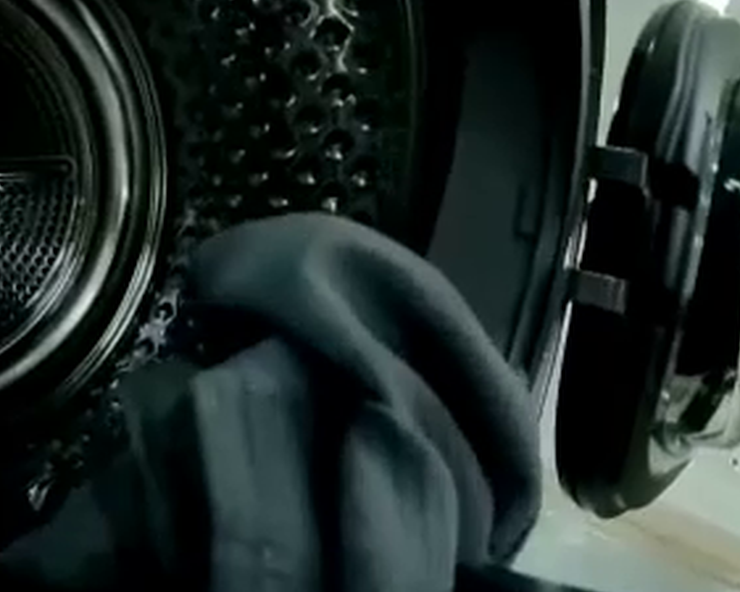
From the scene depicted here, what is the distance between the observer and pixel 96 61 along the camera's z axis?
0.35 m

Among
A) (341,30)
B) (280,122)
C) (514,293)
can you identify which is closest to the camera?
(514,293)

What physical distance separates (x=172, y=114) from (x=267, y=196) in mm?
175

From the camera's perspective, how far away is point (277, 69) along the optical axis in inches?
14.59

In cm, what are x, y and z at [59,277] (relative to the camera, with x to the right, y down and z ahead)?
(-34.6, -3.7, 36.5)

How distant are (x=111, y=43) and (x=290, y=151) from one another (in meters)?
0.25

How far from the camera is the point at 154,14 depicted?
14.58 inches

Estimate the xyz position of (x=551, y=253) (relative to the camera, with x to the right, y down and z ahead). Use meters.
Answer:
(0.097, -0.024, 0.222)

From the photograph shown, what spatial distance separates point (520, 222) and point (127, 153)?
0.42 m

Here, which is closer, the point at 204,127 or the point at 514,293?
the point at 514,293

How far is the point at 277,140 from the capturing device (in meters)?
0.40

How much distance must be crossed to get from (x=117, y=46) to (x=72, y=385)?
0.41 meters

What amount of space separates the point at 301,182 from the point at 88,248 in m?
0.26

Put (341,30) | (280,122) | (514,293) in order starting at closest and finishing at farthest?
(514,293), (341,30), (280,122)

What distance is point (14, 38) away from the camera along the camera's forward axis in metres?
0.28

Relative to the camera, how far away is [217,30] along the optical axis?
1.201ft

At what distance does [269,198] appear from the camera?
41.1 cm

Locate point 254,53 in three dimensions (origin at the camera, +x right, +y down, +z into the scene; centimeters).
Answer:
(-9.8, -24.6, 37.1)

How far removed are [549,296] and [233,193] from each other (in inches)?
13.28

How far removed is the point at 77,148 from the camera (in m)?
0.37

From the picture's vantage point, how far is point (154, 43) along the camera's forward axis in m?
0.40

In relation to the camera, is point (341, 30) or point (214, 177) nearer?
point (341, 30)
